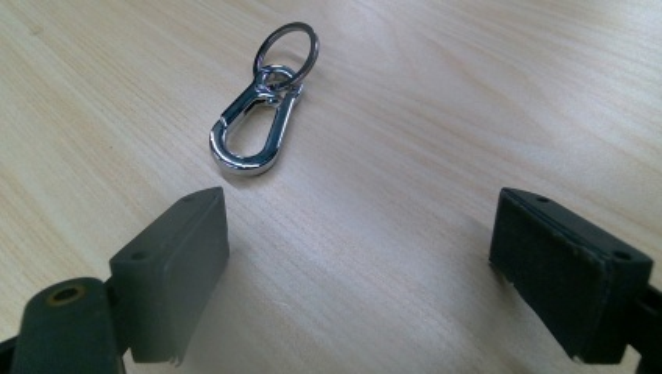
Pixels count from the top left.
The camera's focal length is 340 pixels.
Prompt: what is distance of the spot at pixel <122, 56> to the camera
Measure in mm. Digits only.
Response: 146

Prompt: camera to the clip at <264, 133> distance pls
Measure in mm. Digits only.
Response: 126

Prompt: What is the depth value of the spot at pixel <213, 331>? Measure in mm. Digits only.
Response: 94

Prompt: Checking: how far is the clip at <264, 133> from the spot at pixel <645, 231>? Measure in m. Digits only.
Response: 0.131

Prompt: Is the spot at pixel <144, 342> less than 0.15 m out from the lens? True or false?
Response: true

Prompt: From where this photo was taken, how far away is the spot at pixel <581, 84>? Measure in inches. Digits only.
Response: 5.4

